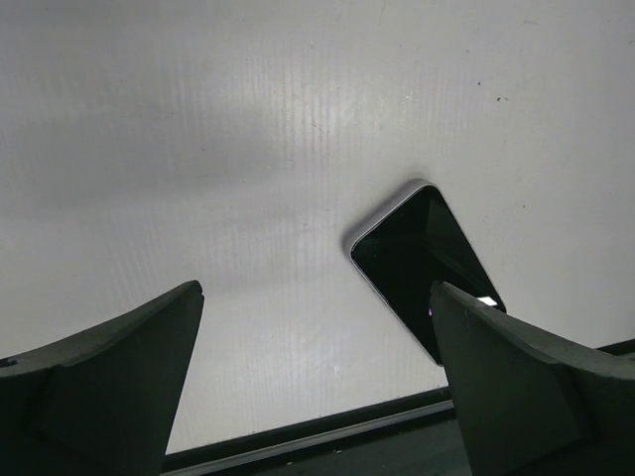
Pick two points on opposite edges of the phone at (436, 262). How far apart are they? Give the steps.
Real span: about 6.9 cm
Opposite edges: (387, 304), (466, 239)
Apparent span = sqrt((466 - 387)^2 + (304 - 239)^2) = 102 px
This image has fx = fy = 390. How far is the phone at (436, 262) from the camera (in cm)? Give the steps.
Distance = focal length * real span / apparent span = 390 * 6.9 / 102 = 26.4 cm
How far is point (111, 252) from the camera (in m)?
0.20
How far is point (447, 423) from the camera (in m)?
0.33
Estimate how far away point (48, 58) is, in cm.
16.5
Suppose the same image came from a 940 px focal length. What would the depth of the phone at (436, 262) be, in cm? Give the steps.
Distance = focal length * real span / apparent span = 940 * 6.9 / 102 = 63.6 cm
